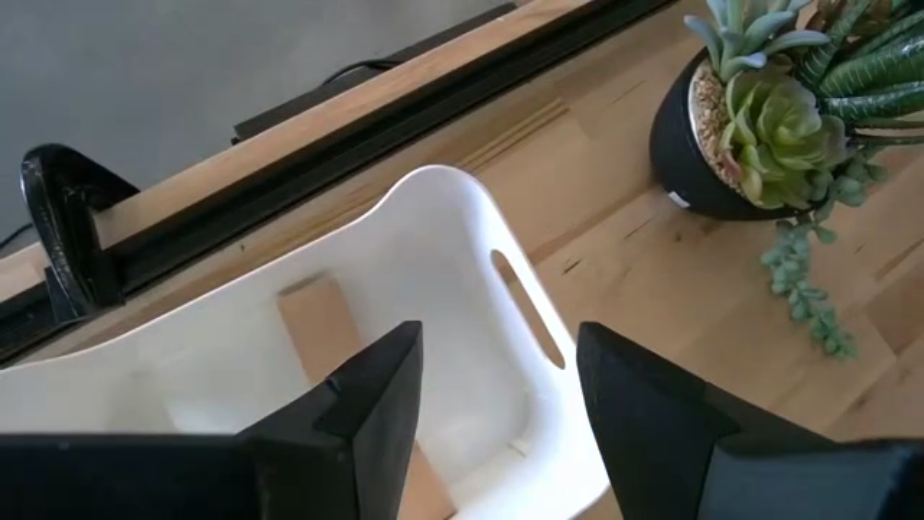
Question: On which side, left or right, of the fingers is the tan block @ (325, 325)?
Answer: Left.

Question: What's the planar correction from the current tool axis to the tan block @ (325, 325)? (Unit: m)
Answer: Left: 0.077 metres / down: 0.048 metres.

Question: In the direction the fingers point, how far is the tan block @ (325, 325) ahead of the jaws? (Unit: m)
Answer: About 0.103 metres.

